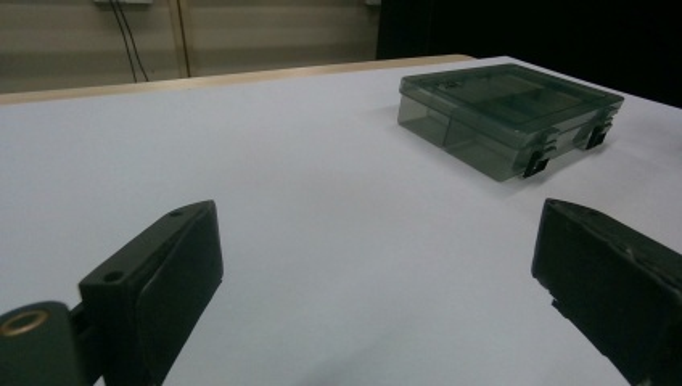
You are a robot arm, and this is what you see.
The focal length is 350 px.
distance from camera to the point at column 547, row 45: 1026 mm
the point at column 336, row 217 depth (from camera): 228 mm
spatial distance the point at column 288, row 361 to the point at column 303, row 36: 1679 mm
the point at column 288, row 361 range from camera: 147 mm
